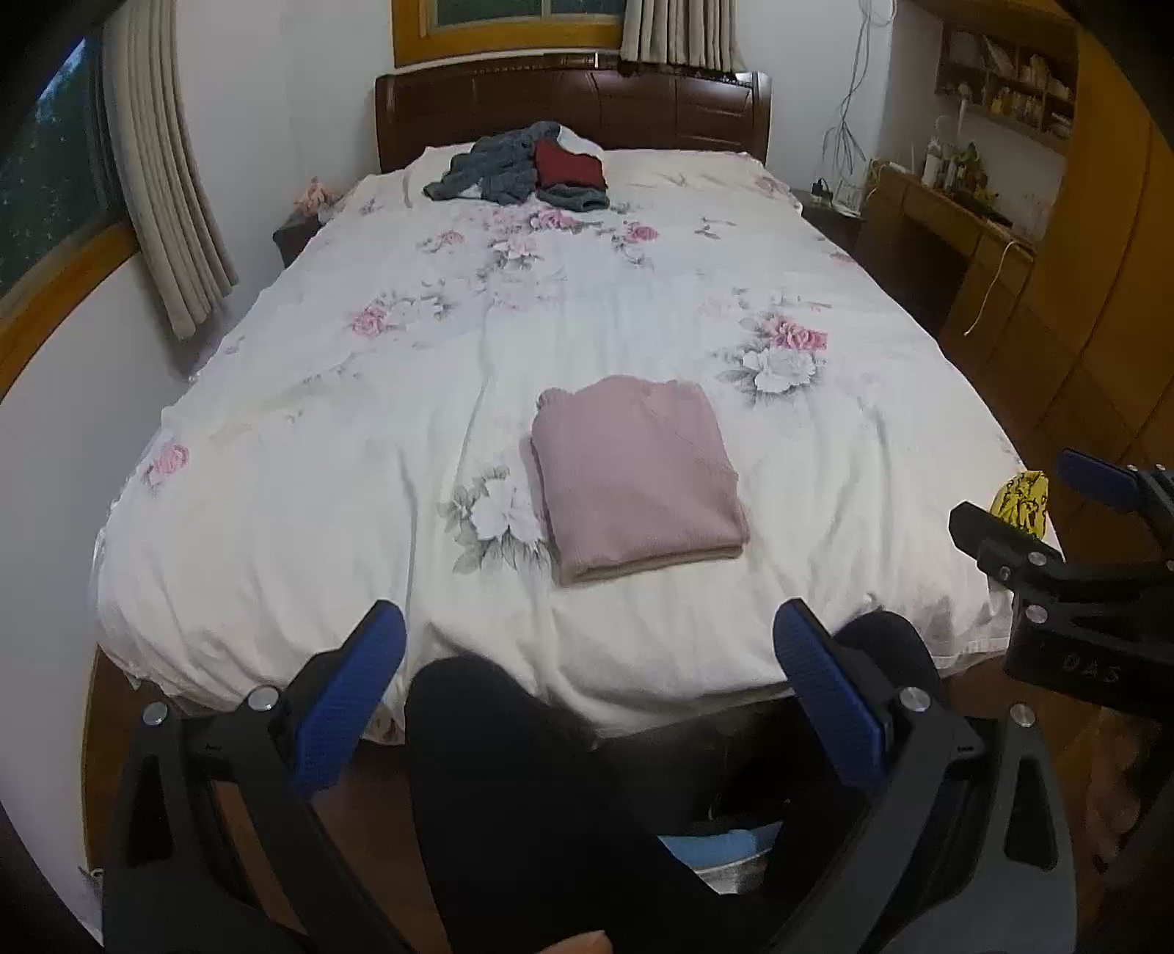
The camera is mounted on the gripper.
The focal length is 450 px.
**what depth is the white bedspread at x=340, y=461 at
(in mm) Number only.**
542

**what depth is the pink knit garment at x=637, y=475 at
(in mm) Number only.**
495

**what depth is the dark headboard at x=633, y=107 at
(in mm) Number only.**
1449

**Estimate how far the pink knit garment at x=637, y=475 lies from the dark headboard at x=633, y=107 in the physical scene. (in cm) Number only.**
189.0

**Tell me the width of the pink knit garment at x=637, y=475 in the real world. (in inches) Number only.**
8.9

